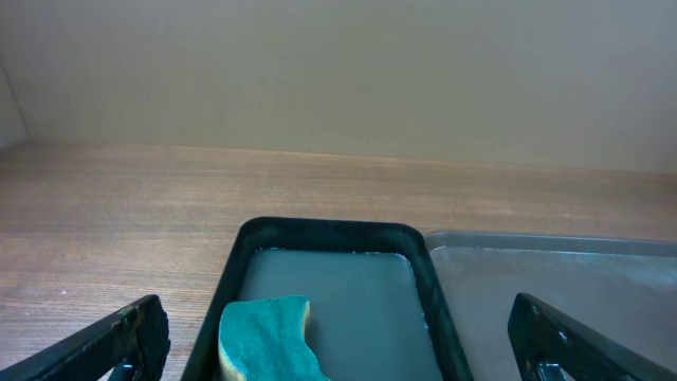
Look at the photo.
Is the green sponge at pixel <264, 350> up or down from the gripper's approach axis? down
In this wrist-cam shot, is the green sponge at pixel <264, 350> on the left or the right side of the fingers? left
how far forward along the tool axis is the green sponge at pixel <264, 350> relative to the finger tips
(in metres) 0.094
